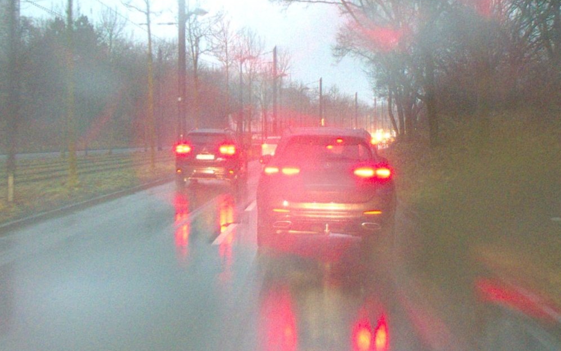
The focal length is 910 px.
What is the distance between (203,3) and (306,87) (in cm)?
3207

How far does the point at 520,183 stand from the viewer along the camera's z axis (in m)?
17.0

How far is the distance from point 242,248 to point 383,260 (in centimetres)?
173

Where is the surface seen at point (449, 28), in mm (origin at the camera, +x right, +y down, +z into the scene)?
(4657, -3864, 24852)

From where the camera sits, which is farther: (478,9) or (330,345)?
(478,9)

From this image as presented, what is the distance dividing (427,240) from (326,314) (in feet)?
4.93

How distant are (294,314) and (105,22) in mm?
54427

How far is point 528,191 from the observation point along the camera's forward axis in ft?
51.4

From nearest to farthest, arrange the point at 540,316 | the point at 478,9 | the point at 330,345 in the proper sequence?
the point at 540,316 < the point at 330,345 < the point at 478,9

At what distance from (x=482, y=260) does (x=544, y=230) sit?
1.82 m

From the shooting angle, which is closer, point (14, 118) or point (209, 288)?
point (209, 288)

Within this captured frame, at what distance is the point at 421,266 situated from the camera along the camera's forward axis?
1117 cm

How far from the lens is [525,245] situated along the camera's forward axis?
11.0 m

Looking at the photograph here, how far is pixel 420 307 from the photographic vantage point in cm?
1107

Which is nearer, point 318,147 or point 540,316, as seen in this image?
point 540,316

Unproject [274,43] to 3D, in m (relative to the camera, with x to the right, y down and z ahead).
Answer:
(-0.08, -1.55, 11.20)

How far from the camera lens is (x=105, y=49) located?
62.4 meters

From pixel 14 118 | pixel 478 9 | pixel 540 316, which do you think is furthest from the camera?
pixel 478 9

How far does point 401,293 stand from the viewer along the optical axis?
11169 mm

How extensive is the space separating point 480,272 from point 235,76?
3.71 m

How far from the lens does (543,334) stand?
23.7ft

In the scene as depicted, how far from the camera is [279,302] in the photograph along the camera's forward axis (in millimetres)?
11185

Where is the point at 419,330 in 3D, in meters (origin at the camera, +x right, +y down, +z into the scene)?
(1.69, 1.80, 11.06)
